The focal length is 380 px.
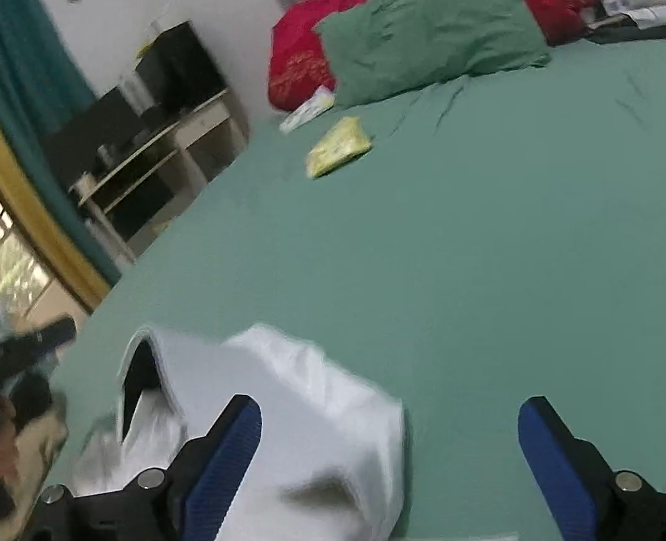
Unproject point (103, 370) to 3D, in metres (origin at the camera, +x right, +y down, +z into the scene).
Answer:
(-0.351, 0.139, 0.485)

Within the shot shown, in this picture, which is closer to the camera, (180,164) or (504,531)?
(504,531)

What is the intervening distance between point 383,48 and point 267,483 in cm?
90.8

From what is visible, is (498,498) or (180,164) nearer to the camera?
(498,498)

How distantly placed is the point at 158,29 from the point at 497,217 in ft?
6.35

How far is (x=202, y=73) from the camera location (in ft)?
5.19

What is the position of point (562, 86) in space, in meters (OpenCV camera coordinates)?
(0.320, -0.279, 0.437)

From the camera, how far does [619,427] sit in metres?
0.12

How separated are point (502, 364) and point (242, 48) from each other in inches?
74.92

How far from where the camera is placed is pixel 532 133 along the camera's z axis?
0.36 m

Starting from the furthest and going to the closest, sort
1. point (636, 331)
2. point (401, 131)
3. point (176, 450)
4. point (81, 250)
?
point (81, 250)
point (401, 131)
point (176, 450)
point (636, 331)

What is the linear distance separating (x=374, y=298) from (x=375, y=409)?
103mm

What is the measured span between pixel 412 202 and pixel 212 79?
1.66 metres

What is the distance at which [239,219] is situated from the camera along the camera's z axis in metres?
0.62

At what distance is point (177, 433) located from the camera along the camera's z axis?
0.27 m

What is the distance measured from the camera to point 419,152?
0.47 meters

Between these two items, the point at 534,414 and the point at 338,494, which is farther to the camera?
the point at 338,494

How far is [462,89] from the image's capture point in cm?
62.5

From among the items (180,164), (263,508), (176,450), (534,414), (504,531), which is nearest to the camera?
(534,414)

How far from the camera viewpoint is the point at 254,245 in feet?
1.64

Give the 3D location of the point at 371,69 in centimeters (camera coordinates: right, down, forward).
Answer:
(7.8, -49.7, 84.8)

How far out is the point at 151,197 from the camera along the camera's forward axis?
5.921 feet

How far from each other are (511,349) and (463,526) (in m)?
0.10
